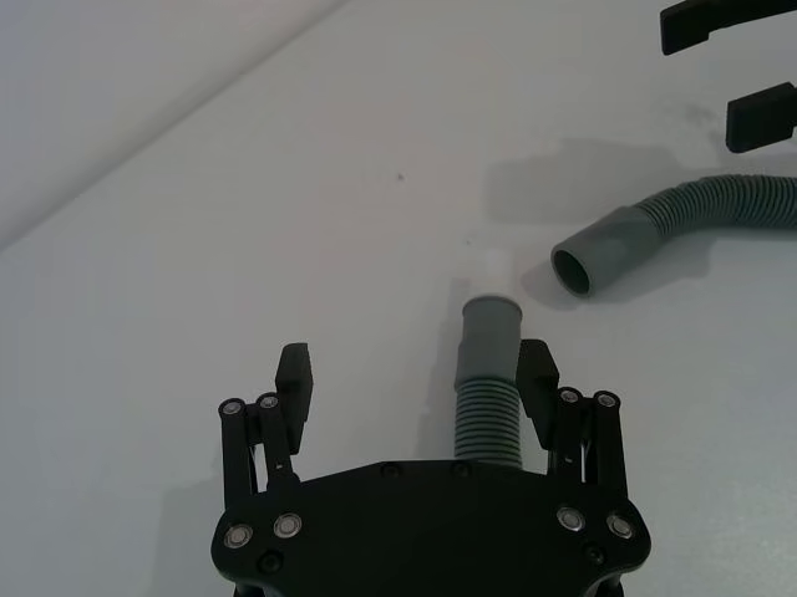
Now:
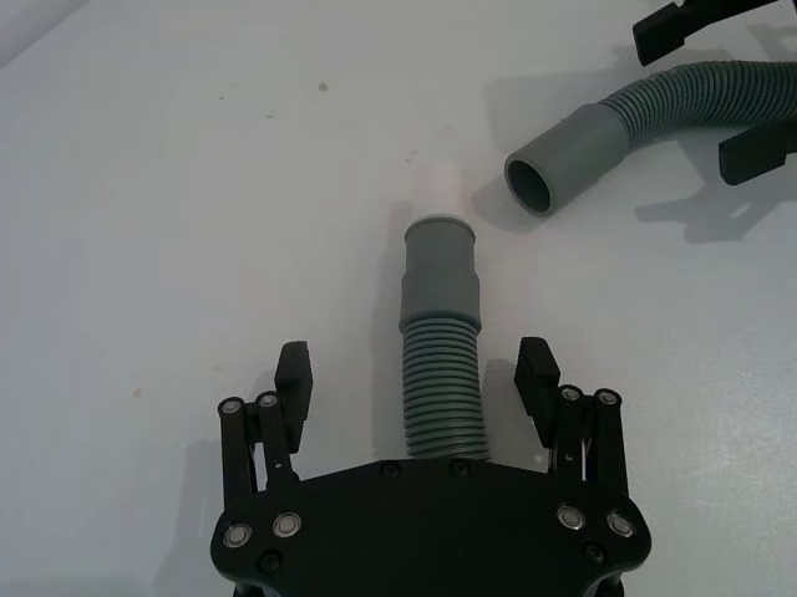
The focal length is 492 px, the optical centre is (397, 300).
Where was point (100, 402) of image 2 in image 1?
hidden
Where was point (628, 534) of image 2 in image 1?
on the gripper
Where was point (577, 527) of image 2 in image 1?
on the gripper
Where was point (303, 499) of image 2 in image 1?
on the gripper
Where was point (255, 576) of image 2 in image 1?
on the gripper
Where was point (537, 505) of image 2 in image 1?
on the gripper
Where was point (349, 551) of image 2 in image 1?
on the gripper
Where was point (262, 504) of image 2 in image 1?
on the gripper
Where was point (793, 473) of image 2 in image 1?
out of view
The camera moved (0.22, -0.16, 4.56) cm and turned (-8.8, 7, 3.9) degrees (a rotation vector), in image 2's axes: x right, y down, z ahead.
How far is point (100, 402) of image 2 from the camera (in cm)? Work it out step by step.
In image 1: hidden, so can't triangulate
Depth ≈ 14.7 cm
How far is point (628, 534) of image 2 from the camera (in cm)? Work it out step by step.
In image 1: it moves with the camera, so can't triangulate
Depth ≈ 8.6 cm
